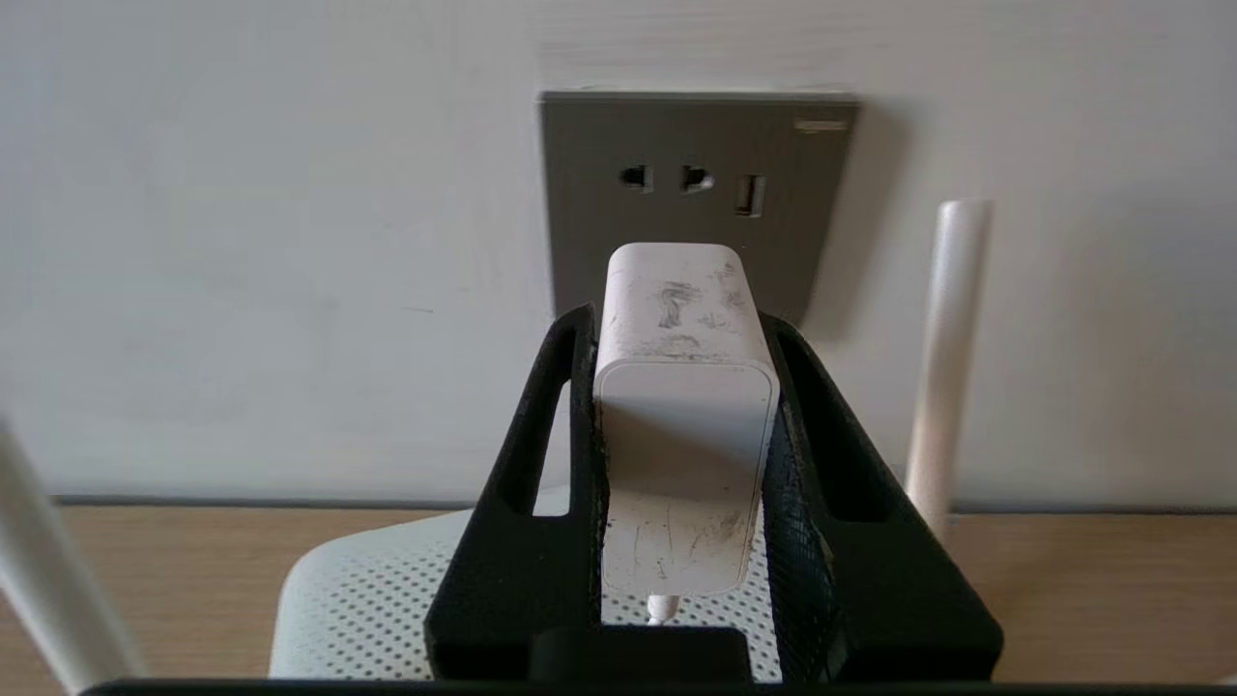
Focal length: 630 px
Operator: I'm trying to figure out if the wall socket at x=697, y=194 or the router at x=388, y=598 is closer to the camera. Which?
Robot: the wall socket
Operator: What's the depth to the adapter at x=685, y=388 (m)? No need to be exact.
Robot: 0.10 meters
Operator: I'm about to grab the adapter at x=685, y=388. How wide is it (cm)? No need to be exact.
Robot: 3 centimeters
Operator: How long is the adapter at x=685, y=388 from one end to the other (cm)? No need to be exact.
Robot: 7 centimeters
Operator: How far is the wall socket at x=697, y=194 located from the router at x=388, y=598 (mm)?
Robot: 193 millimeters
